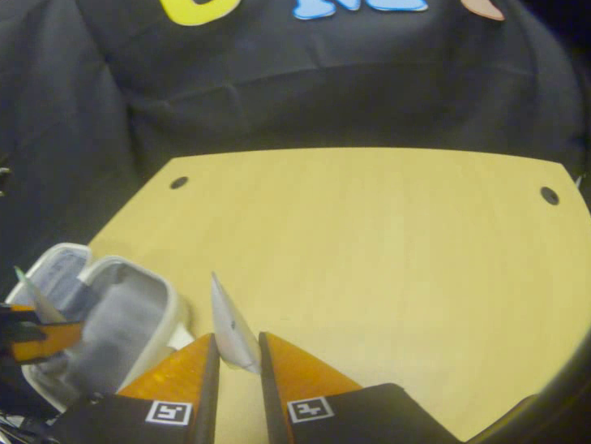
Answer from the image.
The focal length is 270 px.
[request] Judging by depth only, is the table at (x=366, y=258) nearer to the viewer than point (x=203, y=141)? Answer yes or no.
[reply] Yes.
[request] How much depth separates point (x=350, y=342) from point (x=27, y=207)? No need to be exact.
[reply] 41 centimeters.
[request] Does point (x=241, y=144) lie farther from the camera than point (x=248, y=212)? Answer yes or no.
[reply] Yes.
[request] Estimate, in the real 3D scene, the distance from point (x=203, y=141) to the table at (x=366, y=258). No need to be exact.
[reply] 84 centimeters.
[request] How far away does point (x=173, y=255) sit from the point where this was shot? No need to be exact.
[reply] 41 centimeters.
